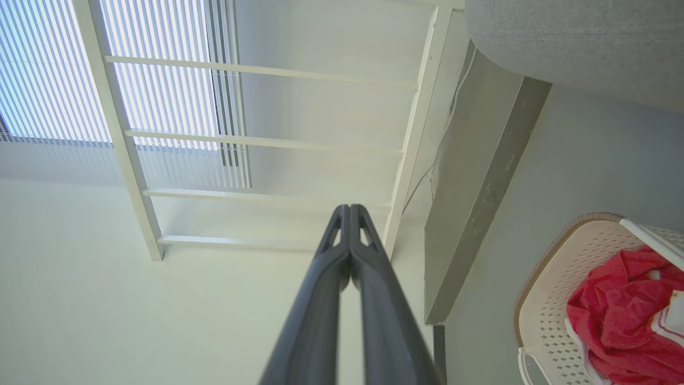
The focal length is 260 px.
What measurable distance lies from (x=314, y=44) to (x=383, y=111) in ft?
1.085

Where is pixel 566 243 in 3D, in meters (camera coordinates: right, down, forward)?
(0.324, 0.072, 0.367)

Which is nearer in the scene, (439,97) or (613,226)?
(613,226)

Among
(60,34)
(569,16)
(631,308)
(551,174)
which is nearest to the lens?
(569,16)

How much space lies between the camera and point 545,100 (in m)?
0.572

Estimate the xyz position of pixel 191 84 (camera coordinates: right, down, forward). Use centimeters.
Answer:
(-44.5, -32.1, 76.4)

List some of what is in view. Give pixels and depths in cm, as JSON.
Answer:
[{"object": "laundry basket", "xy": [556, 278], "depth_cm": 40.7}]

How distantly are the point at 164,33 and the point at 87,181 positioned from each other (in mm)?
718

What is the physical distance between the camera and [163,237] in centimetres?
94.9

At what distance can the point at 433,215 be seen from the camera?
3.222ft

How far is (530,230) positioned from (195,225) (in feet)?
3.492

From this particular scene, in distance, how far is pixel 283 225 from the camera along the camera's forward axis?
1.014 metres

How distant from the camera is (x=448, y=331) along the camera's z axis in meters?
0.945

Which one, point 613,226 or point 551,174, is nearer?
point 613,226

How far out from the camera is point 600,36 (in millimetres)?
163

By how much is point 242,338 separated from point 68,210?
84.5 cm

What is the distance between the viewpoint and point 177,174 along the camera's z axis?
3.332 feet

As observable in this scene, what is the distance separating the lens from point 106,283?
2.995 feet
